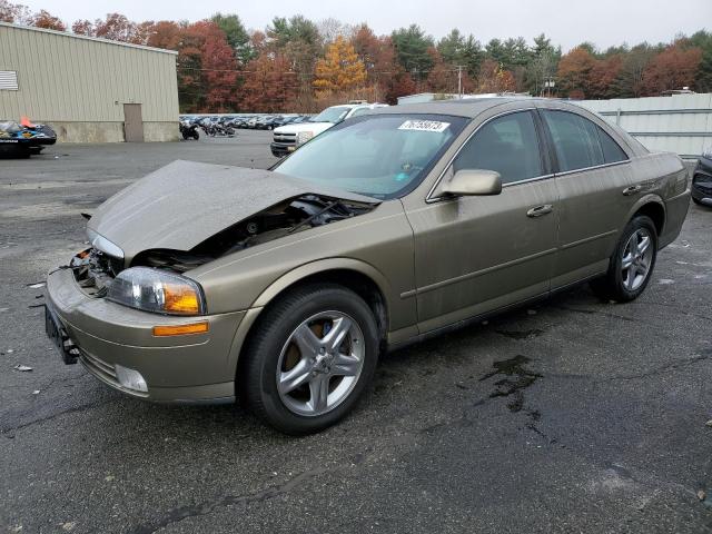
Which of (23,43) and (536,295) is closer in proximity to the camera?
(536,295)

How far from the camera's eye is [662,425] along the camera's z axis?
294 cm

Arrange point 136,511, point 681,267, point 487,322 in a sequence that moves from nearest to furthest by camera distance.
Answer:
1. point 136,511
2. point 487,322
3. point 681,267

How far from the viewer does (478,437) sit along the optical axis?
2.83 metres

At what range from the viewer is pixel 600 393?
3.28m

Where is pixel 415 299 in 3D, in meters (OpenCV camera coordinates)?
(0.32, 0.18, 3.18)

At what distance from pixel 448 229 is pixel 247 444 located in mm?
1523

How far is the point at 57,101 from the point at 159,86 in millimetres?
5693

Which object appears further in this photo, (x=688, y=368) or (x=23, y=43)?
(x=23, y=43)

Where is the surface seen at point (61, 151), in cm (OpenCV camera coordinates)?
(-1169, -458, 2366)

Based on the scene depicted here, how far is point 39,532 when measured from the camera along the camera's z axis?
2199 mm

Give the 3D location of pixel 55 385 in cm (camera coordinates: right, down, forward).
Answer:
(-170, 67, 337)

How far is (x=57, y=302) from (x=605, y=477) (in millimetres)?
2634

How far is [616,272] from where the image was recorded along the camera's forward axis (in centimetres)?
455

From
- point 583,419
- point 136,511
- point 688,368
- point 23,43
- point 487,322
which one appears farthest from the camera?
point 23,43

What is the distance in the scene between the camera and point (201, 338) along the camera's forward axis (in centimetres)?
247

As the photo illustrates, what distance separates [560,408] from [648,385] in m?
0.65

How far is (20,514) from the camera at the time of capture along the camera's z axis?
229 centimetres

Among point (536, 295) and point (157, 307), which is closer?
point (157, 307)

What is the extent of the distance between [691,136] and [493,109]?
45.0ft

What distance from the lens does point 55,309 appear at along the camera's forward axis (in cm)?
291

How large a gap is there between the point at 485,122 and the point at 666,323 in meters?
2.12

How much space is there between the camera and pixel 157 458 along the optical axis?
2670 millimetres
